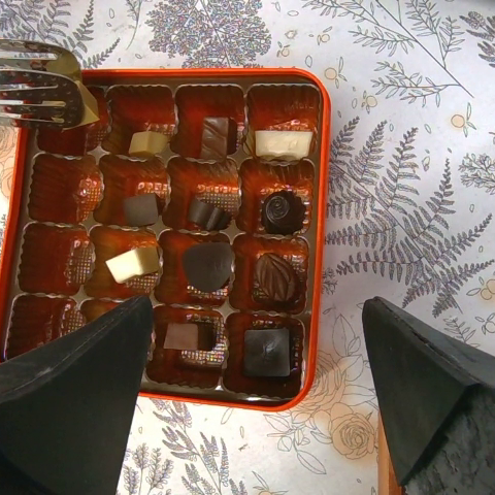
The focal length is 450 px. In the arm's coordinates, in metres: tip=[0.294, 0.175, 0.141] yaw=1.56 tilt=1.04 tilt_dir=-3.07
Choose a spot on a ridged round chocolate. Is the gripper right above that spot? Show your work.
Ridged round chocolate: at (277, 281)
Going straight down, the gripper lands at: (286, 313)
Gap right in the picture: about -0.007 m
Gap up in the picture: about 0.020 m
Picture right, in the arm's axes = (cos(yaw), sin(yaw)) = (cos(1.56), sin(1.56)) = (0.011, 1.000)
Picture up, in the arm's axes = (-sin(yaw), cos(yaw)) = (-1.000, 0.011)
Move = gap right * picture right + gap up * picture up = -0.007 * (0.011, 1.000) + 0.020 * (-1.000, 0.011) = (-0.020, -0.007) m
New position = tip + move = (0.294, 0.175) + (-0.020, -0.007) = (0.274, 0.168) m
Length of the move = sqrt((-0.020)^2 + (-0.007)^2) = 0.021 m
Lined up (within 0.02 m)? 0.021 >= 0.02, so no
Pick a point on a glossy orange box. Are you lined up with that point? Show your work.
Glossy orange box: at (162, 100)
Going straight down, the gripper lands at: (286, 313)
Gap right in the picture: about -0.074 m
Gap up in the picture: about 0.131 m
Picture right, in the arm's axes = (cos(yaw), sin(yaw)) = (cos(1.56), sin(1.56)) = (0.011, 1.000)
Picture up, in the arm's axes = (-sin(yaw), cos(yaw)) = (-1.000, 0.011)
Move = gap right * picture right + gap up * picture up = -0.074 * (0.011, 1.000) + 0.131 * (-1.000, 0.011) = (-0.132, -0.073) m
New position = tip + move = (0.294, 0.175) + (-0.132, -0.073) = (0.162, 0.102) m
Length of the move = sqrt((-0.132)^2 + (-0.073)^2) = 0.151 m
Lined up (within 0.02 m)? 0.151 >= 0.02, so no
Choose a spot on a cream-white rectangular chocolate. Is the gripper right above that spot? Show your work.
Cream-white rectangular chocolate: at (134, 263)
Going straight down, the gripper lands at: (286, 313)
Gap right in the picture: about -0.091 m
Gap up in the picture: about 0.031 m
Picture right, in the arm's axes = (cos(yaw), sin(yaw)) = (cos(1.56), sin(1.56)) = (0.011, 1.000)
Picture up, in the arm's axes = (-sin(yaw), cos(yaw)) = (-1.000, 0.011)
Move = gap right * picture right + gap up * picture up = -0.091 * (0.011, 1.000) + 0.031 * (-1.000, 0.011) = (-0.032, -0.091) m
New position = tip + move = (0.294, 0.175) + (-0.032, -0.091) = (0.262, 0.084) m
Length of the move = sqrt((-0.032)^2 + (-0.091)^2) = 0.096 m
Lined up (within 0.02 m)? 0.096 >= 0.02, so no
